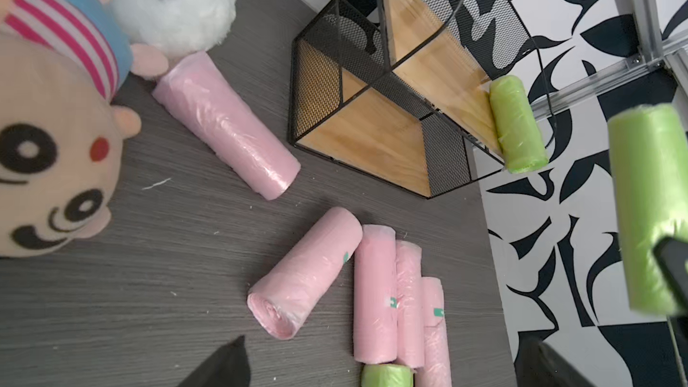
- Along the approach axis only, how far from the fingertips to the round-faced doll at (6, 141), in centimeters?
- 7.1 centimeters.
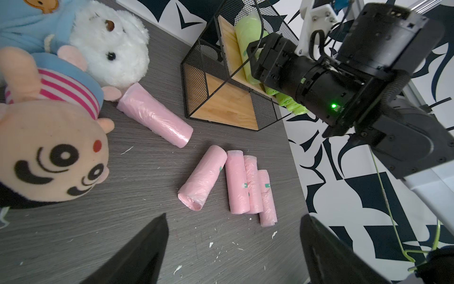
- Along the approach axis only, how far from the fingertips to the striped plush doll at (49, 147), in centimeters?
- 6.5 centimeters.
